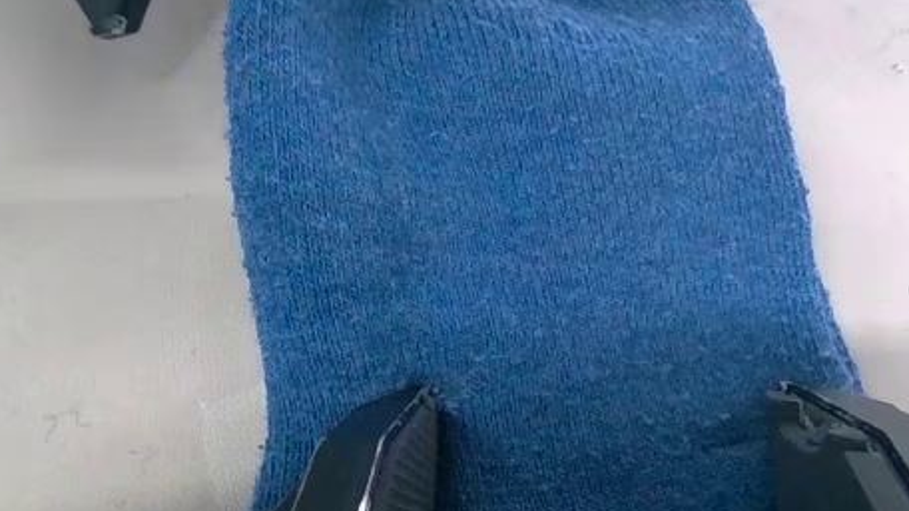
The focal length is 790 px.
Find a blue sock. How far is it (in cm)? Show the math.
Position in the image: (517, 186)
Endpoints: (263, 350), (830, 315)
Size in the image = √((830 - 263)² + (350 - 315)²) = 568 px
Actual size ≈ 7.4 cm
Distance = focal length × actual size / size in the image = 790 × 7.4 / 568 = 10.3 cm
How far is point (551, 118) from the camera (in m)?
0.111
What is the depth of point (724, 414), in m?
0.098
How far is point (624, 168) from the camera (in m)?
0.109
